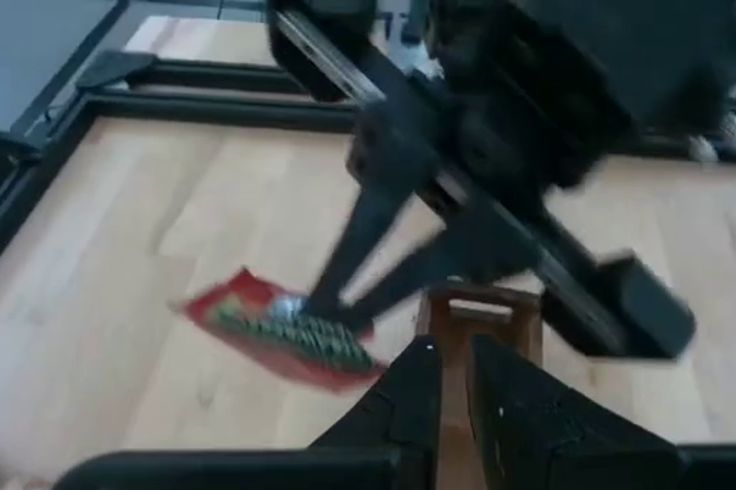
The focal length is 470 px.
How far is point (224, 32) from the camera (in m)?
0.54
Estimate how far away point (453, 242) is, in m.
0.15
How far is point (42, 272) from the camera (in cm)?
36.0
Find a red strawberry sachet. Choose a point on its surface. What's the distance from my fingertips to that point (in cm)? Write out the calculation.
Where the fingertips would meet: pixel (448, 344), depth ≈ 11.0 cm
Red strawberry sachet: pixel (304, 345), depth ≈ 14.5 cm
Forward = object depth - fingertip depth = 14.5 - 11.0 = 3.5 cm
Right of the fingertips ≈ -4.1 cm
Down from the fingertips ≈ 0.7 cm
Distance = √(forward² + right² + down²) = √(3.5² + (-4.1)² + 0.7²) = 5.4 cm
